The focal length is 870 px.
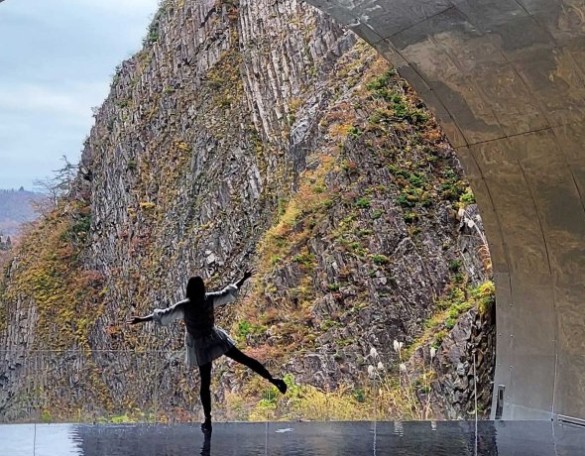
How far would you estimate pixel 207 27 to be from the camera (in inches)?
1277

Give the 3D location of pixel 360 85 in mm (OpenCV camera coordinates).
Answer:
(1662, -3492, 21662)

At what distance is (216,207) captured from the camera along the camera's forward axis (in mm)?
27959

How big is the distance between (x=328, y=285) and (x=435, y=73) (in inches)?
392

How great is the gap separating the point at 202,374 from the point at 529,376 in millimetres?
3938

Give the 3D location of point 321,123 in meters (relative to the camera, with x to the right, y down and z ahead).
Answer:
(0.74, -2.67, 22.44)

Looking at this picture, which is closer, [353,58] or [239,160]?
[353,58]

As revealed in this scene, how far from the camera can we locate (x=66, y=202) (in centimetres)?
4326

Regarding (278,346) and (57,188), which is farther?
(57,188)

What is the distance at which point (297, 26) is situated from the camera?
87.2 ft

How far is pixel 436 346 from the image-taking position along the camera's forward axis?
14.8 m

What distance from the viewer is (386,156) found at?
20.0 m

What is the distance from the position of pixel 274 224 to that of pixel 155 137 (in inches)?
473

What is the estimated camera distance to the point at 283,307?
64.0 feet

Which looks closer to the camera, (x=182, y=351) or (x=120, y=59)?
(x=182, y=351)

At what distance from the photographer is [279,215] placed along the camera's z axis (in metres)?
24.3

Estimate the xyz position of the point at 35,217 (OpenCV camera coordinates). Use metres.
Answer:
(-15.39, -0.63, 51.68)

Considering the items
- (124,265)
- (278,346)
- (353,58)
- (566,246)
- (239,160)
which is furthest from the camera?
(124,265)

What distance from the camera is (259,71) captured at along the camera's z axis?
2803 cm

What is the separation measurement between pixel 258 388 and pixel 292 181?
874cm

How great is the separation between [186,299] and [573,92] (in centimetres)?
406

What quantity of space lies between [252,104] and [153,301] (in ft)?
27.1

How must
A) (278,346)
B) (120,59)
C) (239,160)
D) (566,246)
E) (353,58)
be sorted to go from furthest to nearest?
(120,59)
(239,160)
(353,58)
(278,346)
(566,246)
